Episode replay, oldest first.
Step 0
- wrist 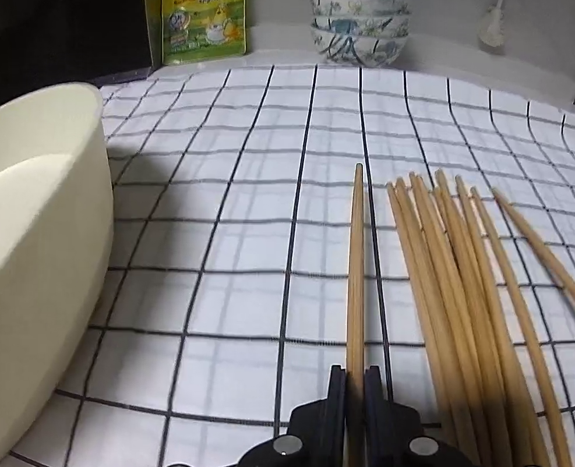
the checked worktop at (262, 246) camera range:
0.197 m
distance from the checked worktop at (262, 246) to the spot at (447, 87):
0.277 m
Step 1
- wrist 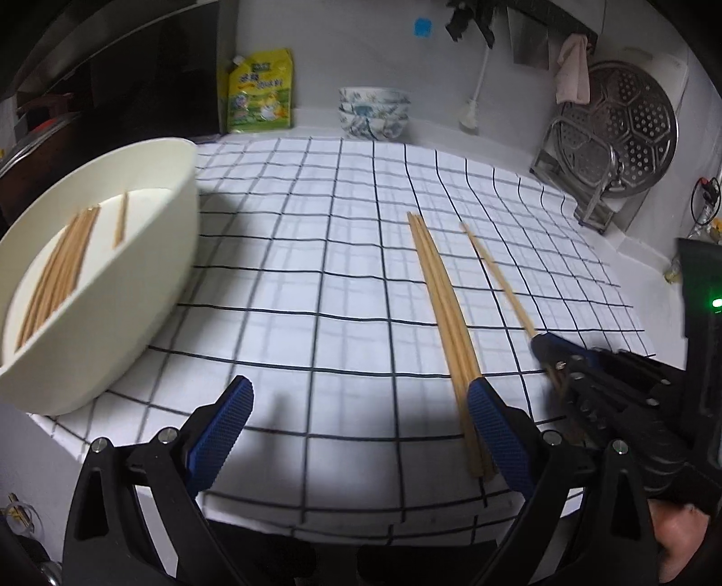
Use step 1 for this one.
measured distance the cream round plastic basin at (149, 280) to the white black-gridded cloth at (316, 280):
0.114 m
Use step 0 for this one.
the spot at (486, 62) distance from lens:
0.439 m
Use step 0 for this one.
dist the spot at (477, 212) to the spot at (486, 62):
0.377 m
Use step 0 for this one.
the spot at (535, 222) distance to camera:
0.210 m
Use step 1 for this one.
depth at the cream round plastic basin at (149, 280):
0.116 m
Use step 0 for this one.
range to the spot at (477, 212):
0.215 m
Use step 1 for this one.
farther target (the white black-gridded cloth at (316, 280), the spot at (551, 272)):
The spot at (551, 272)
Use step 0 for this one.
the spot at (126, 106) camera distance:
0.348 m
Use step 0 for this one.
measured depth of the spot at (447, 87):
0.331 m
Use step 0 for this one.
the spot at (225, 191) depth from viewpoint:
0.234 m
